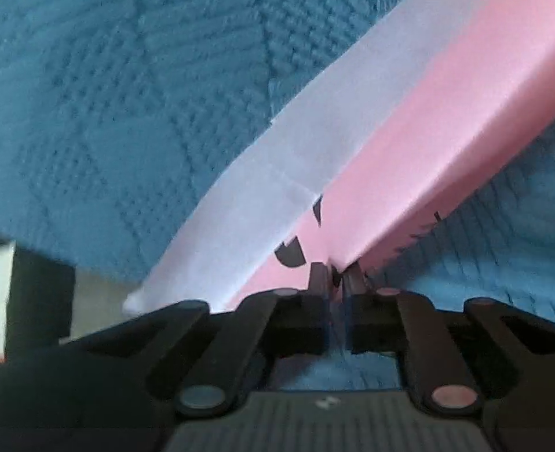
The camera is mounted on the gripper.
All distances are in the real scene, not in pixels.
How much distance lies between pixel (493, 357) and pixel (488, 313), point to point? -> 0.5 inches
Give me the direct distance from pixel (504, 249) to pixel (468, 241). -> 0.7 inches
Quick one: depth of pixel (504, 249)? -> 6.8 inches
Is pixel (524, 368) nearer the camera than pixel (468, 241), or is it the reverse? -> pixel (524, 368)
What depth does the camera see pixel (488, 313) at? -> 3.2 inches
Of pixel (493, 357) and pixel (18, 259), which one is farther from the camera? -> pixel (18, 259)
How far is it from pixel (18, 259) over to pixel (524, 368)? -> 16.2 inches
